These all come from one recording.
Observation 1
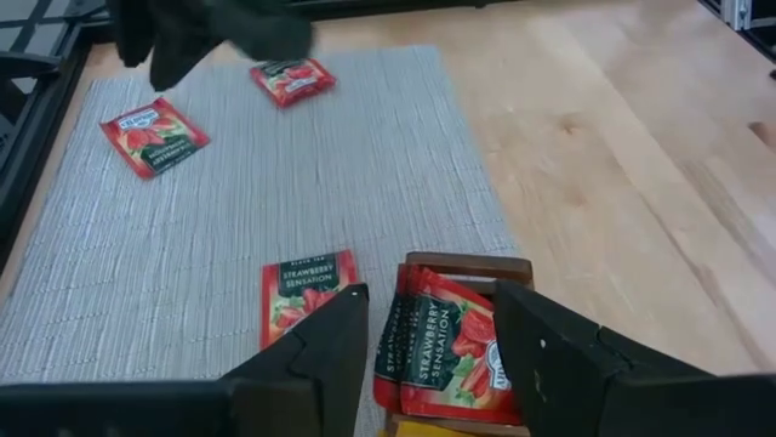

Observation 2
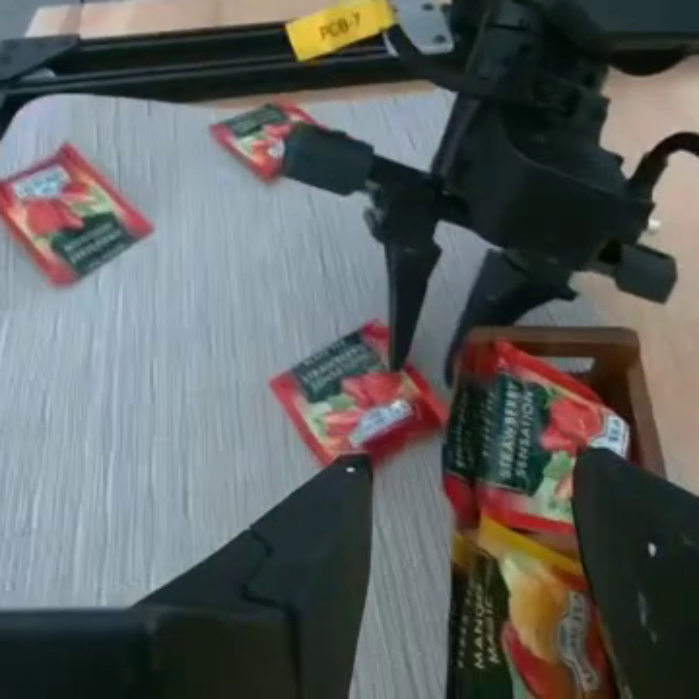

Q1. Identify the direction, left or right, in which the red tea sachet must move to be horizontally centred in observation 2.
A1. Right.

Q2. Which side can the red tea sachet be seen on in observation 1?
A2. Left.

